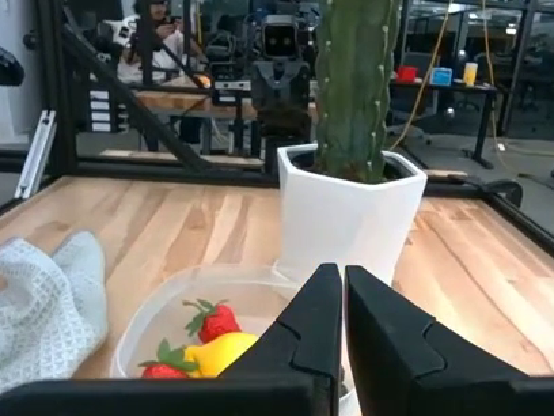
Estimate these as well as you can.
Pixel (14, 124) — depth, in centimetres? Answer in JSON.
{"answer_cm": 382}
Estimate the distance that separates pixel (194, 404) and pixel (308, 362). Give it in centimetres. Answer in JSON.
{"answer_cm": 3}
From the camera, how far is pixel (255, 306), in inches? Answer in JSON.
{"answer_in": 16}
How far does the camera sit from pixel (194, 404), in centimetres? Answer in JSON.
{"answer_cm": 4}
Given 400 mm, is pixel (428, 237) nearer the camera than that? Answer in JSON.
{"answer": false}
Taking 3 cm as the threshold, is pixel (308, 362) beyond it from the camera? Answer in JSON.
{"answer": true}
